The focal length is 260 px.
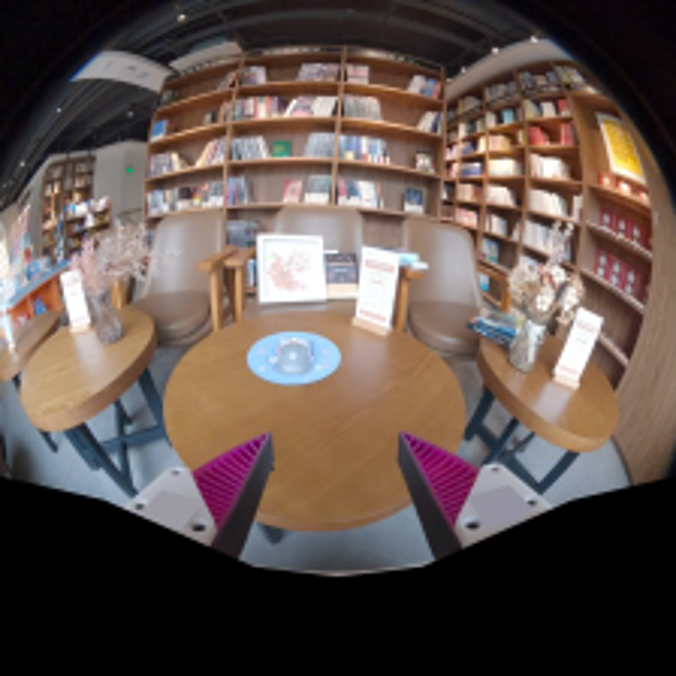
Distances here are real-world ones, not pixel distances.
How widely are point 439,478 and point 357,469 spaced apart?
268 millimetres

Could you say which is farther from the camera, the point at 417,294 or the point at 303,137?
the point at 303,137

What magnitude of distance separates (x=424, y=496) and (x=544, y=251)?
248.4 centimetres

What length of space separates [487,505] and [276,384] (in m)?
0.447

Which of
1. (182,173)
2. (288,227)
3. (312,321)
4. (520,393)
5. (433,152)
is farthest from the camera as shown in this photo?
(433,152)

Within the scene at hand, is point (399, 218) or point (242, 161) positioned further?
point (399, 218)

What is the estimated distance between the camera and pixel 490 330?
720 millimetres

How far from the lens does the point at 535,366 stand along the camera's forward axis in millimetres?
596

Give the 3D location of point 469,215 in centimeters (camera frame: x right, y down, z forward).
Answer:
(175.2, -162.0, 294.9)

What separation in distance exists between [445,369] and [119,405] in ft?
4.095

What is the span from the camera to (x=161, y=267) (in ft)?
3.665

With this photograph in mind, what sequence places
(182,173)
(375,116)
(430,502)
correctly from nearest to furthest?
(430,502) → (375,116) → (182,173)

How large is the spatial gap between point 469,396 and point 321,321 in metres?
1.138

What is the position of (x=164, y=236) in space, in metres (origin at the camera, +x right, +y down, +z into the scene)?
(-0.918, -0.528, 1.095)

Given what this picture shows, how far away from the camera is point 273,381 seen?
48.6cm

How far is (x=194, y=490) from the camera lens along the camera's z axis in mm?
80

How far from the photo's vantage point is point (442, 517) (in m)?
0.072

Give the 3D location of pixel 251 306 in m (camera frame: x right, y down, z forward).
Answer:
(-0.347, -0.124, 1.024)

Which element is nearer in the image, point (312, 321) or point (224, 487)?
point (224, 487)

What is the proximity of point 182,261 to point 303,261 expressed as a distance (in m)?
0.647

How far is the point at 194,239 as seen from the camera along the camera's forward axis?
1129mm

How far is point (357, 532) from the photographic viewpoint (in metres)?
0.652

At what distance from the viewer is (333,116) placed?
153.7 cm
